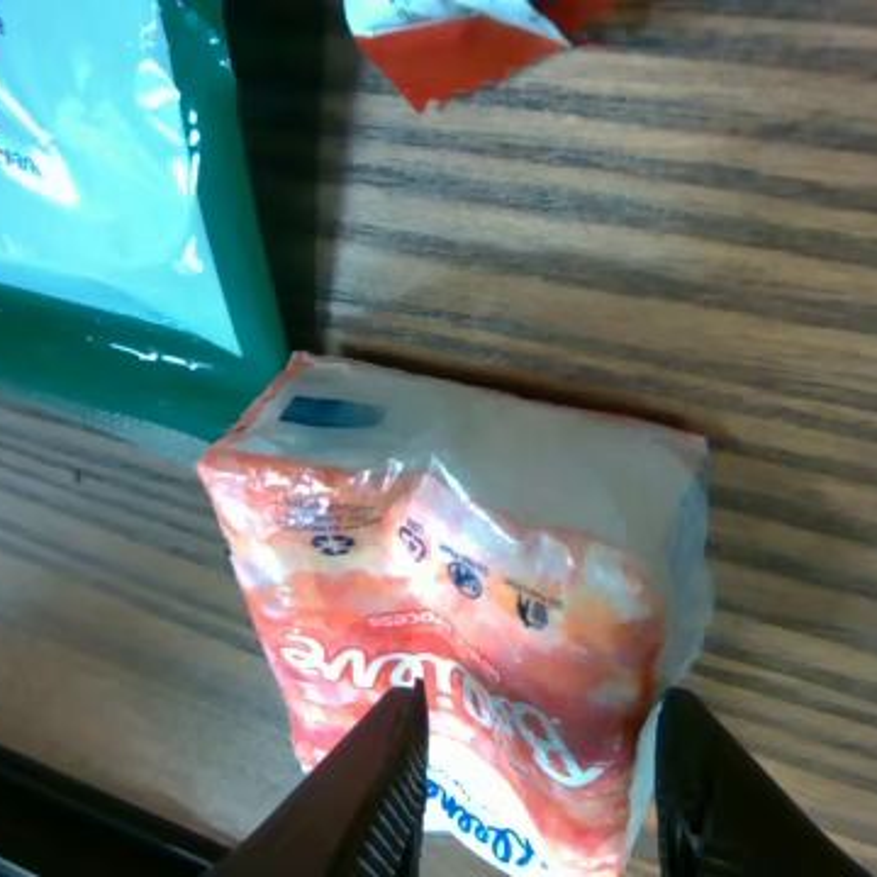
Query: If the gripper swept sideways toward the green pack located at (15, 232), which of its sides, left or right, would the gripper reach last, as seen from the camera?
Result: left
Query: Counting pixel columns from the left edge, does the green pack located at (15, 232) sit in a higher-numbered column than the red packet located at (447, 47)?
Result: no
